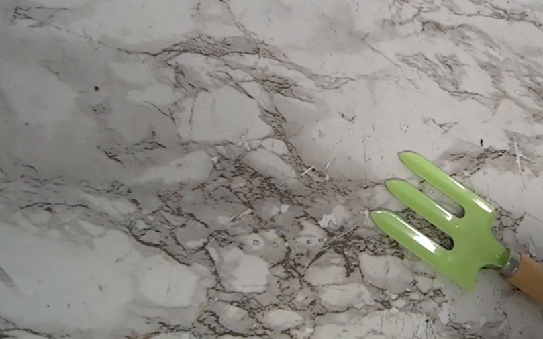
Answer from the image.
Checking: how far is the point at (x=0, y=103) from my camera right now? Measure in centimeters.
Approximately 28.9 centimeters

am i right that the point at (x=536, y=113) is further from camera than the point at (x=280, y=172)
Yes

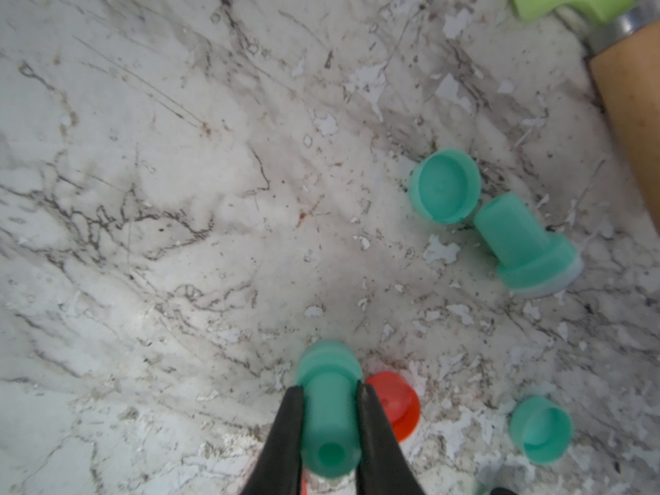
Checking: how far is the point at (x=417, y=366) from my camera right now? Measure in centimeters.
Approximately 12.3 centimeters

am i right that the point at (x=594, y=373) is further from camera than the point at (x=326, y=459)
Yes

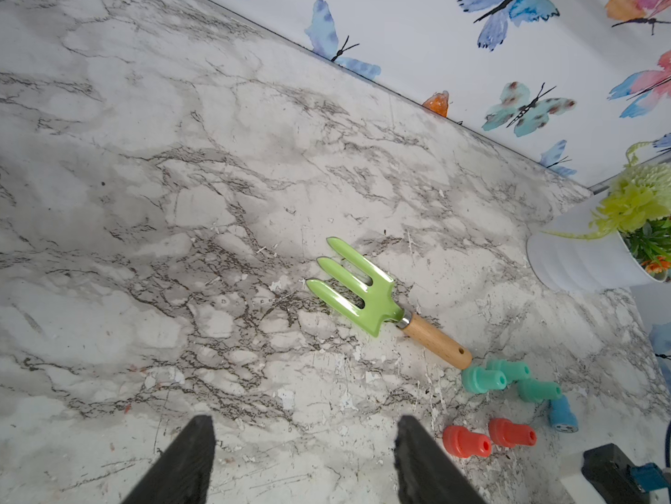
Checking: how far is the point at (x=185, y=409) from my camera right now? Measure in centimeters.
Approximately 21.3 centimeters

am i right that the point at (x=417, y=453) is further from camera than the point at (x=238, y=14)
No

